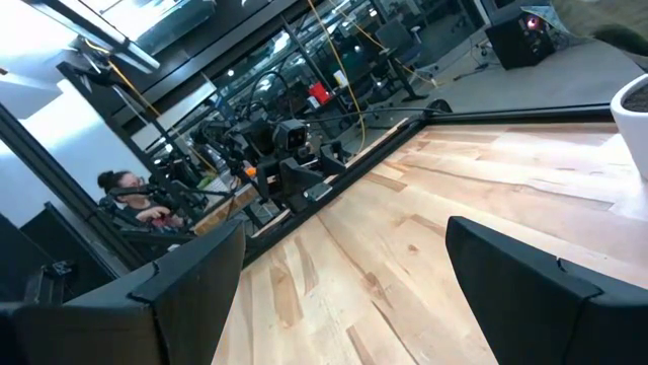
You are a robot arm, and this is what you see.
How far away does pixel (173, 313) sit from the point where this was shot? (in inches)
2.5in.
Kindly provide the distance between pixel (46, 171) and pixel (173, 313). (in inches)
31.2in.
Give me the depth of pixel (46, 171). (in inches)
25.9in.
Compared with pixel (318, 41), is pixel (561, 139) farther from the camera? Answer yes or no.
No.
